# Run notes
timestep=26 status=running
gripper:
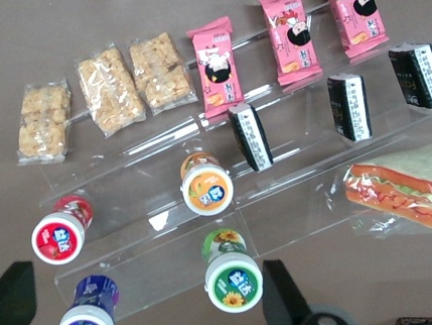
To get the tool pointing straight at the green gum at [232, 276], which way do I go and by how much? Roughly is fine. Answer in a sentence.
You'd go 6 cm right and 11 cm down.

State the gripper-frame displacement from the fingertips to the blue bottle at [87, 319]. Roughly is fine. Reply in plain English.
8 cm left, 15 cm down and 20 cm forward to reach the blue bottle at [87, 319].

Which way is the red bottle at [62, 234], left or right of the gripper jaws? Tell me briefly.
Left, I think.

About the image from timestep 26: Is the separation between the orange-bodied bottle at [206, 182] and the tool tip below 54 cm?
yes

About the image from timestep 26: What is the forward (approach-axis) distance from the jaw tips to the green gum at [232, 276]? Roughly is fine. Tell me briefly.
20 cm more.

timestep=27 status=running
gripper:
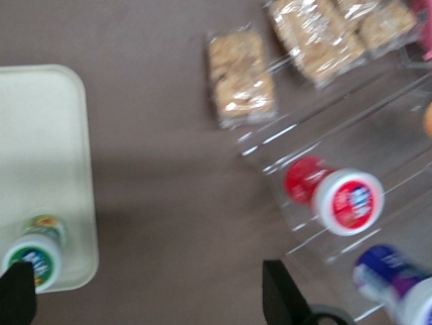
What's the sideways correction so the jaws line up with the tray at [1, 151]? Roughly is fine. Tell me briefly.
19 cm left.

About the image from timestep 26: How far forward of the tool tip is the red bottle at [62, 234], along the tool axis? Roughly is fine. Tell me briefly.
26 cm along the approach axis.

